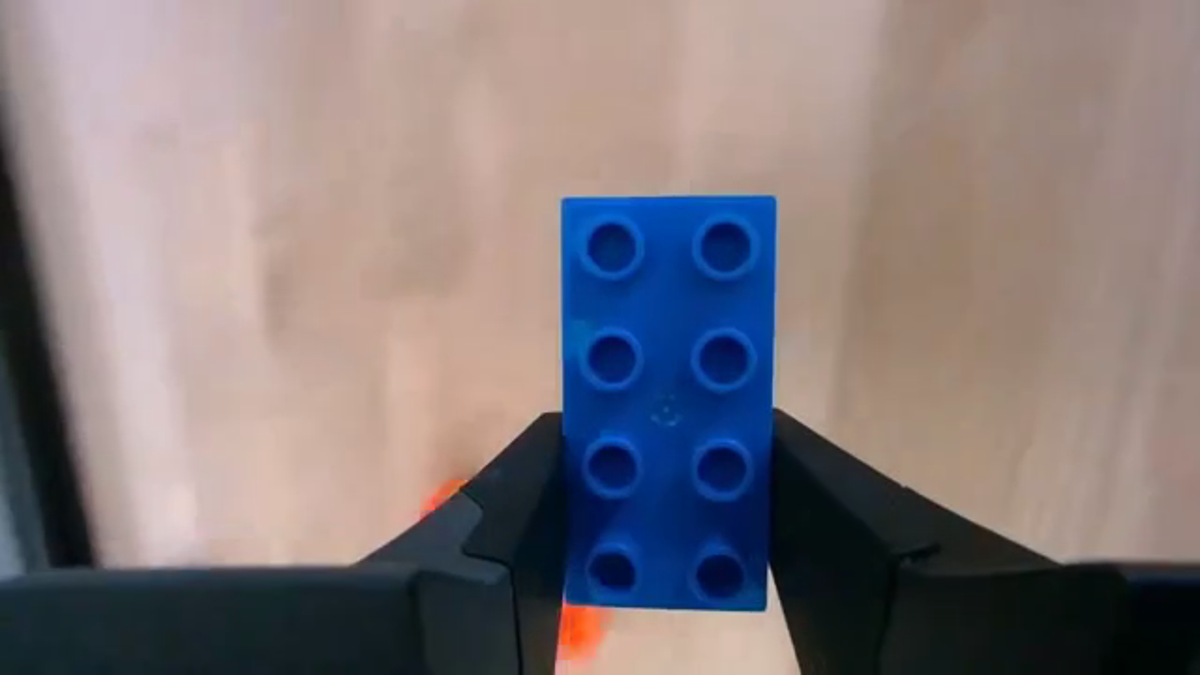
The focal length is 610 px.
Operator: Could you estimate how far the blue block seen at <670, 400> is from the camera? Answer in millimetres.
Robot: 91
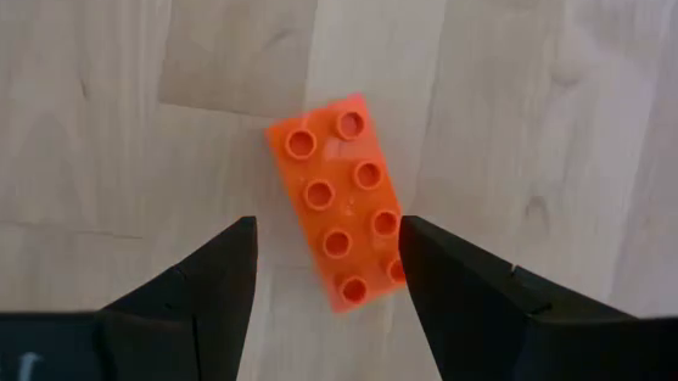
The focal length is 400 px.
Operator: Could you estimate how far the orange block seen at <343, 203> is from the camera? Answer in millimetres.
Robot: 124
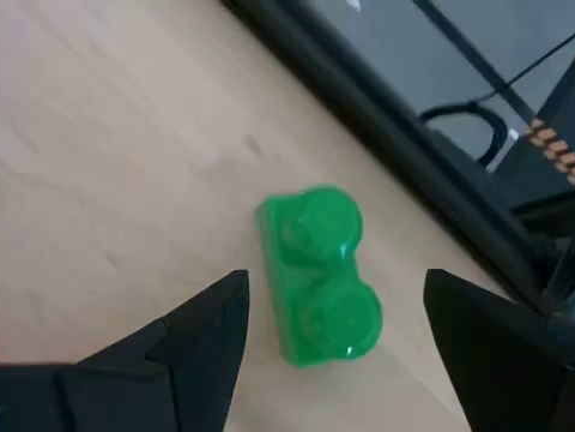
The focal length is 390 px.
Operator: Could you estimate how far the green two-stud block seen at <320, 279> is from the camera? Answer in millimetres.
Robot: 123
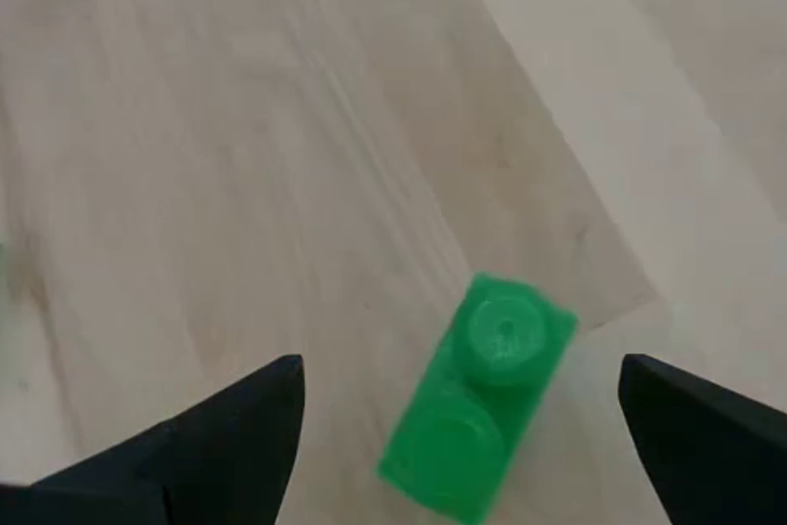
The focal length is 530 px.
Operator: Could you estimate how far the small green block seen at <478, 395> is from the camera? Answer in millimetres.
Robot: 127
